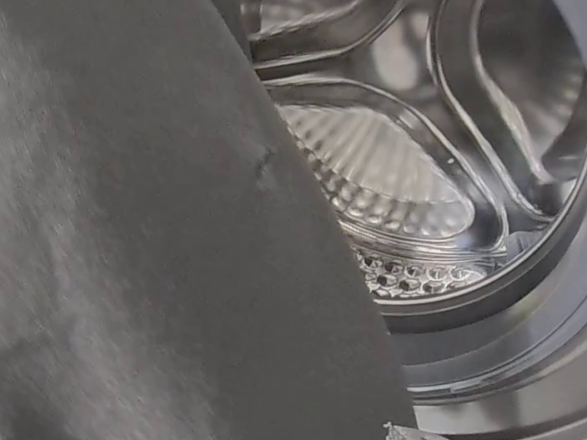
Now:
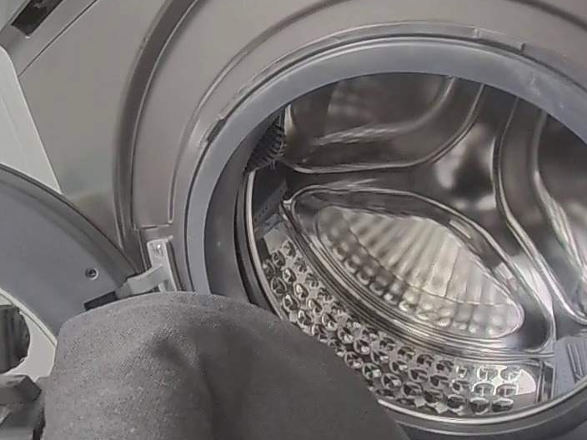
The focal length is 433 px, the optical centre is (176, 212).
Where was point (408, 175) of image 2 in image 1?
[346, 65]
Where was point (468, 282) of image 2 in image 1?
[413, 176]
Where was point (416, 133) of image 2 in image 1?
[350, 17]
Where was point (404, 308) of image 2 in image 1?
[349, 208]
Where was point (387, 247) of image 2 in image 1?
[328, 145]
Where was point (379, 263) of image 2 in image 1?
[322, 163]
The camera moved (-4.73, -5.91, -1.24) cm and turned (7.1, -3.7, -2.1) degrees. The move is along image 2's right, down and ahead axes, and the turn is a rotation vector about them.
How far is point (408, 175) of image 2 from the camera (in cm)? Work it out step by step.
Match in image 1: (346, 65)
Lens distortion: too large to triangulate
Depth ≈ 47.6 cm
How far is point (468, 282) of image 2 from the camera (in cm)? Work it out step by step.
Match in image 1: (413, 176)
Lens distortion: too large to triangulate
Depth ≈ 46.9 cm
